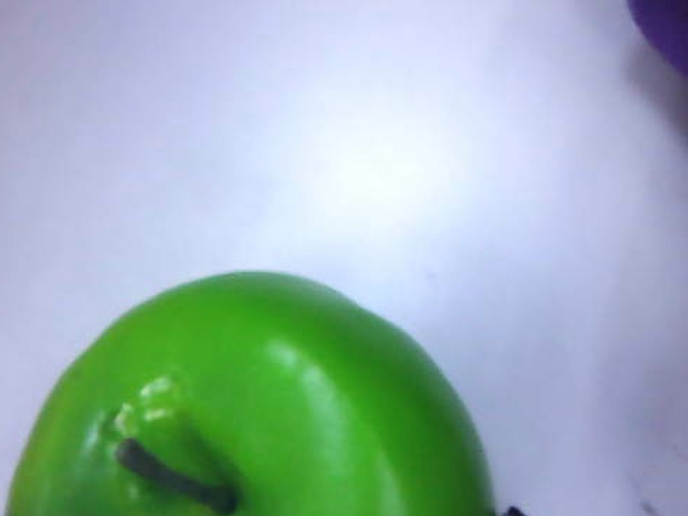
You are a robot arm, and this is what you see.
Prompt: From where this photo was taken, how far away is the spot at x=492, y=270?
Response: around 6.2 inches

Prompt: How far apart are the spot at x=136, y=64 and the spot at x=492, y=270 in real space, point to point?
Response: around 4.7 inches

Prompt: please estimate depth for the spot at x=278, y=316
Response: around 3.6 inches

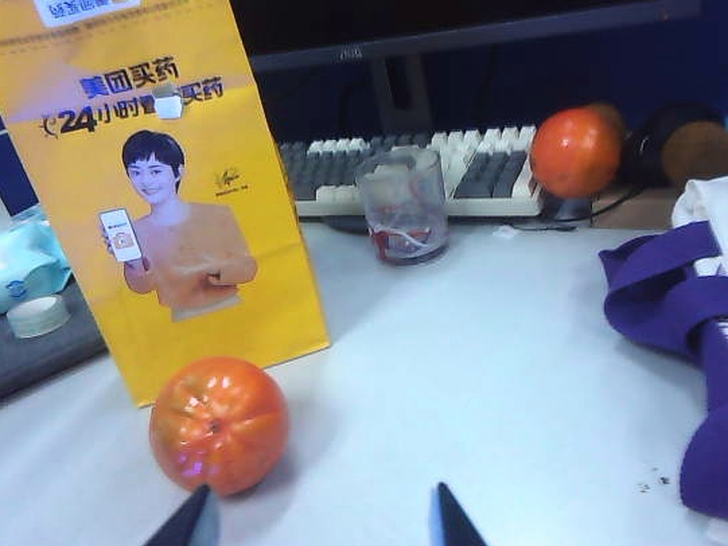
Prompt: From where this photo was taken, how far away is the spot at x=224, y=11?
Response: around 14.4 inches

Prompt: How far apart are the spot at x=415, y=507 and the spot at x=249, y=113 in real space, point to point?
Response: around 10.1 inches

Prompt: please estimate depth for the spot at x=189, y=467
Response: around 13.1 inches

